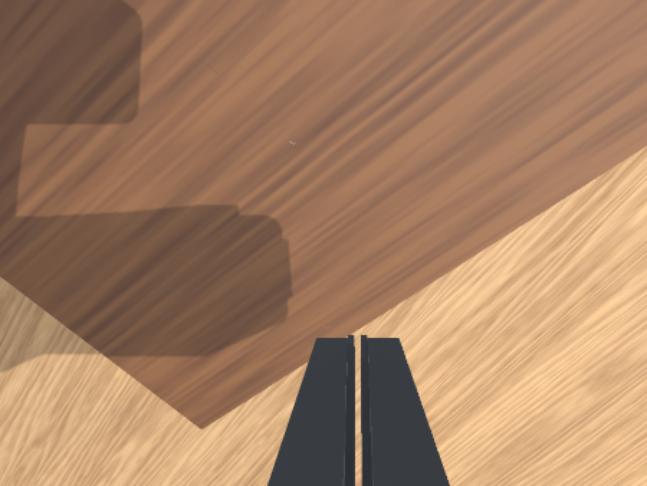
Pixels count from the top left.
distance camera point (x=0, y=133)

19.9 cm

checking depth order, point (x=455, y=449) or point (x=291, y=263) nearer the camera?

point (x=291, y=263)

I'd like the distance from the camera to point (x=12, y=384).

26.1 cm

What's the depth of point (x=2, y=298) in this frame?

23.8 cm

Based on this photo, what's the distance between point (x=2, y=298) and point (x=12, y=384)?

5.0 cm

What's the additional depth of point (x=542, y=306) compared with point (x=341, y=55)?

4.5 cm

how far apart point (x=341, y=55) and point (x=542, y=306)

13.3 cm

